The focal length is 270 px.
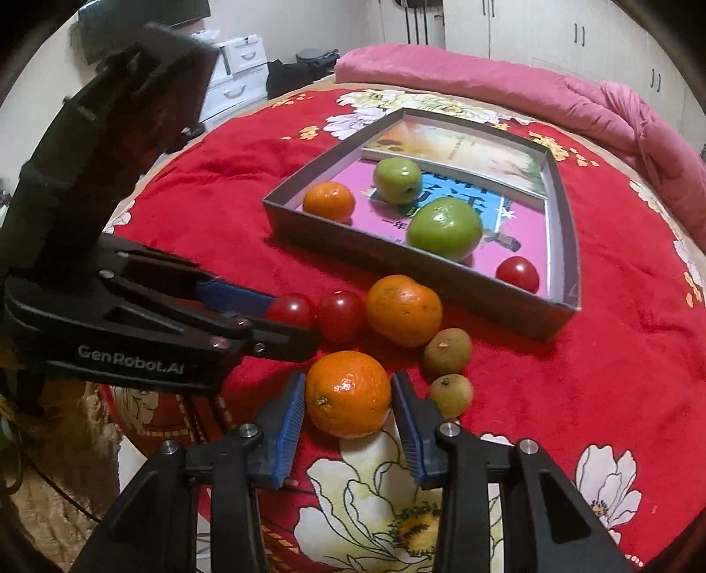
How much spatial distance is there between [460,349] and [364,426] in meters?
0.063

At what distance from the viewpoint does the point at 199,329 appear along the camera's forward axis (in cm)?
8.5

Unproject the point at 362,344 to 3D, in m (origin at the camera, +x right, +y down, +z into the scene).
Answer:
(0.007, 0.020, 0.153)

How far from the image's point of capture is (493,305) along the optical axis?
0.460 feet

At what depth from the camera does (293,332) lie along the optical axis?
0.419ft

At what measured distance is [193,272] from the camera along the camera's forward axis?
13.4cm

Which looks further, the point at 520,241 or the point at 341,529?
the point at 520,241

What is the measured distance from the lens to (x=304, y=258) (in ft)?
0.626

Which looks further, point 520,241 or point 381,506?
point 520,241

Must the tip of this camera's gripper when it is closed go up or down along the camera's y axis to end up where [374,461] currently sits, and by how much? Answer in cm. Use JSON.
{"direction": "down", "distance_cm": 3.9}

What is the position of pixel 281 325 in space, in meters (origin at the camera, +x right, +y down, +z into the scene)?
(-0.032, 0.008, 0.122)

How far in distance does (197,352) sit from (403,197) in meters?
0.184

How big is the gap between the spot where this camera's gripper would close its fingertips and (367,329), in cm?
3.7

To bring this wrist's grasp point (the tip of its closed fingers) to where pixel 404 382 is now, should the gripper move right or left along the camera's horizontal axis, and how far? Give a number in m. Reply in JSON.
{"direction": "right", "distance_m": 0.021}

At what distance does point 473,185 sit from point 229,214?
0.787ft

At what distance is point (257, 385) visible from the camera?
0.472 ft

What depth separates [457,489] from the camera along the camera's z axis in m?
0.052

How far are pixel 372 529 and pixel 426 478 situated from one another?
0.218ft

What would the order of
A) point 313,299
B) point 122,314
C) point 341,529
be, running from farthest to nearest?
point 313,299
point 341,529
point 122,314

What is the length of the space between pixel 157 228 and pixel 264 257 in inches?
6.72

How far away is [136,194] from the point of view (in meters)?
0.364

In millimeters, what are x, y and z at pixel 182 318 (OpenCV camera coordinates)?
(-59, 4, 82)

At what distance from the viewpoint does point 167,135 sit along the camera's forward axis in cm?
8.9

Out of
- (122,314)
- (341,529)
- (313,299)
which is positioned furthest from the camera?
(313,299)

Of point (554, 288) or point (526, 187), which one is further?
point (526, 187)

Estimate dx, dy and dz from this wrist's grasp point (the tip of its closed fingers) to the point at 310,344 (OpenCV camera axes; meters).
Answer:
(-0.021, -0.018, 0.008)
